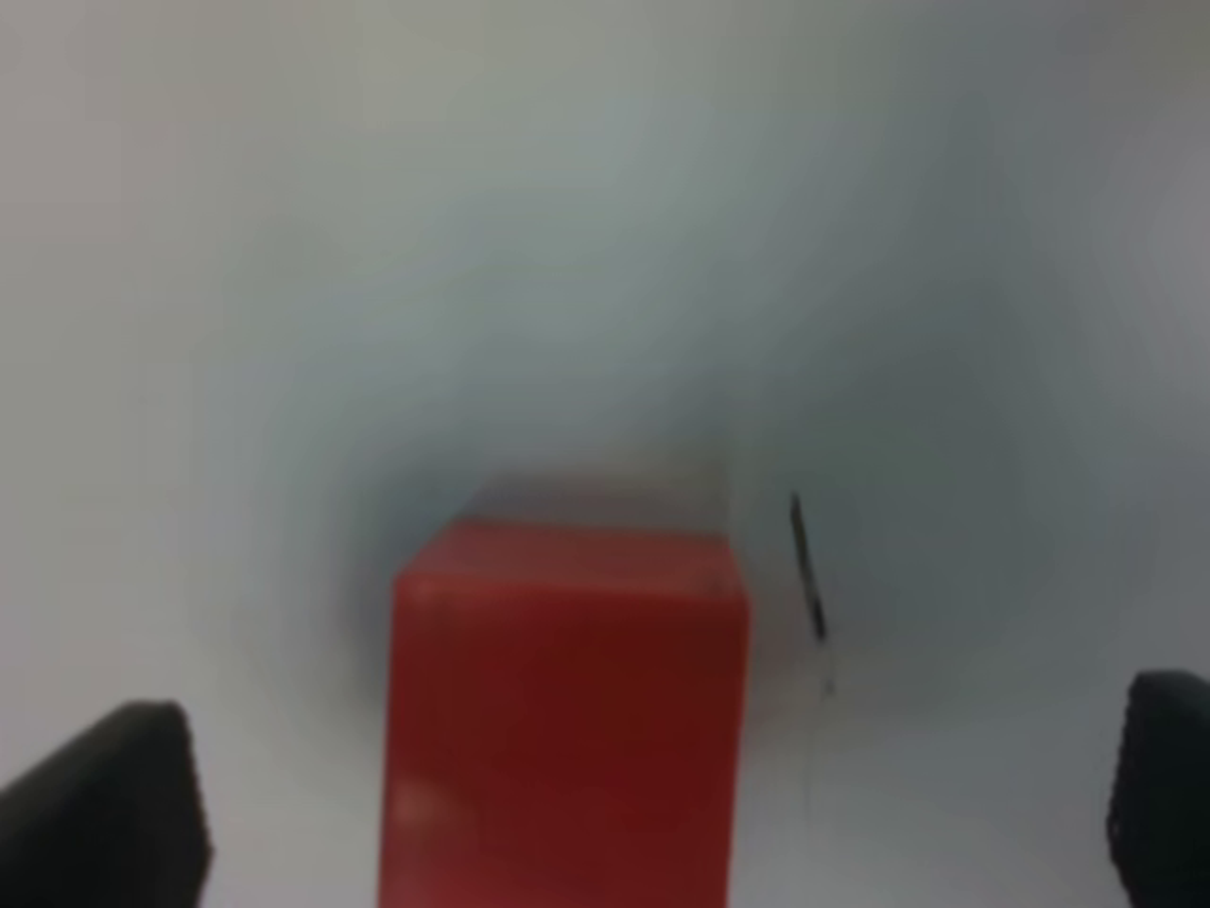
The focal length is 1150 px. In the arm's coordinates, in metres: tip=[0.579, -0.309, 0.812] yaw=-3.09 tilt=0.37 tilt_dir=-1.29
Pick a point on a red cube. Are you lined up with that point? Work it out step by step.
Red cube: at (564, 710)
Where the gripper would land: (634, 730)
Error right in the picture ≈ -0.007 m
Error up in the picture ≈ 0.002 m
Picture right, in the arm's axes = (cos(yaw), sin(yaw)) = (cos(-3.09), sin(-3.09)) = (-0.999, -0.052)
Picture up, in the arm's axes = (-sin(yaw), cos(yaw)) = (0.052, -0.999)
Move = error right × picture right + error up × picture up = -0.007 × (-0.999, -0.052) + 0.002 × (0.052, -0.999) = (0.007, -0.002) m
Goal = tip + move = (0.579, -0.309) + (0.007, -0.002) = (0.586, -0.311) m
Length of the move = √(0.007² + (-0.002)²) = 0.007 m
Lined up (within 0.02 m)? 0.007 < 0.02, so yes
